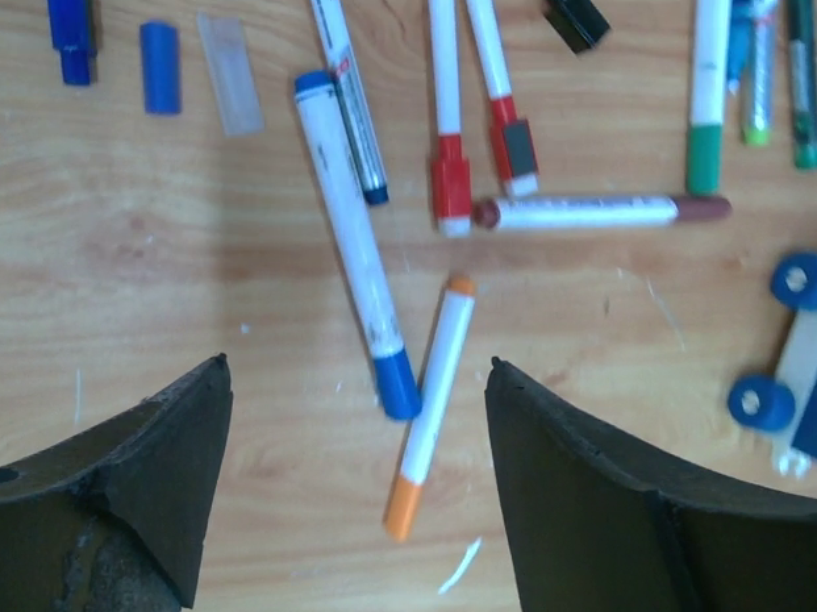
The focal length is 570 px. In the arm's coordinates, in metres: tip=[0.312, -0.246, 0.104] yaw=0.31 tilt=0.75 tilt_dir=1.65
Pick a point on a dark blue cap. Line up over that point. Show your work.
Dark blue cap: pixel (61, 21)
Spot straight below the gripper: (312, 313)
Error right in the image ≈ -0.087 m
Error up in the image ≈ 0.103 m
Image right, in the arm's axes = (cos(yaw), sin(yaw)) = (cos(0.31), sin(0.31)) = (0.952, 0.305)
Image up, in the arm's axes = (-sin(yaw), cos(yaw)) = (-0.305, 0.952)
Move = error right × image right + error up × image up = -0.087 × (0.952, 0.305) + 0.103 × (-0.305, 0.952) = (-0.114, 0.072) m
New position = tip + move = (0.312, -0.246) + (-0.114, 0.072) = (0.198, -0.174) m
Length of the move = √((-0.114)² + 0.072²) = 0.135 m
Lined up before moving (within 0.02 m)? 0.135 ≥ 0.02, so no
